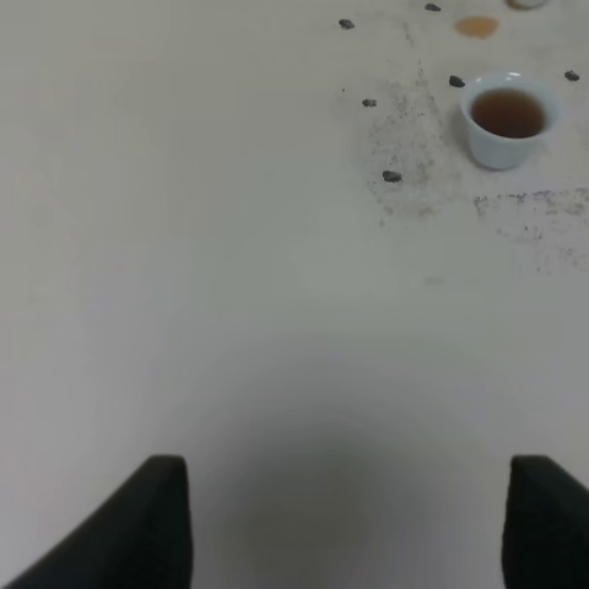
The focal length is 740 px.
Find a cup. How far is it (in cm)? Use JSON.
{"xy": [497, 152], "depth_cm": 42.9}
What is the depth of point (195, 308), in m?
0.387
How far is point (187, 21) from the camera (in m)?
0.517
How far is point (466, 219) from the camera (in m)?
0.428
